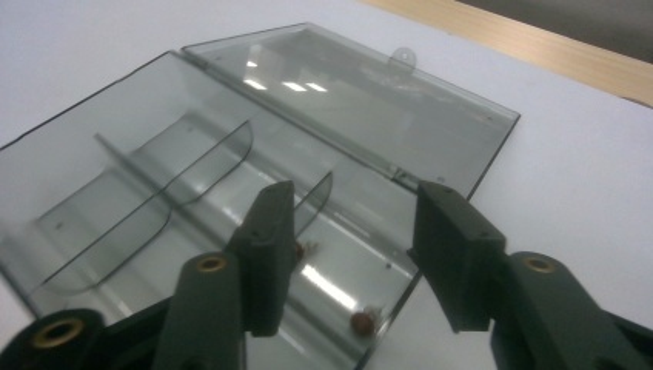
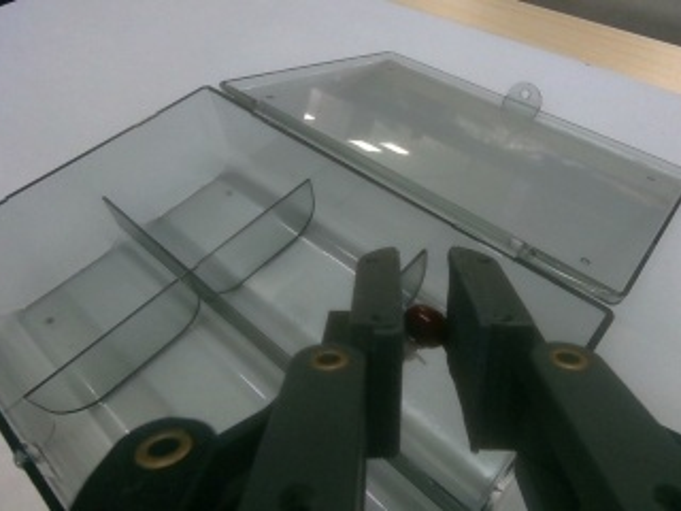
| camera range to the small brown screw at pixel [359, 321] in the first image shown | 150 mm |
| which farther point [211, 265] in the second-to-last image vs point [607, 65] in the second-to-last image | point [607, 65] in the second-to-last image |
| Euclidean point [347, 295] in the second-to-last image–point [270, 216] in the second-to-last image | 91 mm |
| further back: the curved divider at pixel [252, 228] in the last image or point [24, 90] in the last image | point [24, 90] in the last image |
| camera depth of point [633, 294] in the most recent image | 170 mm |
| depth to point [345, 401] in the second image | 62 mm |
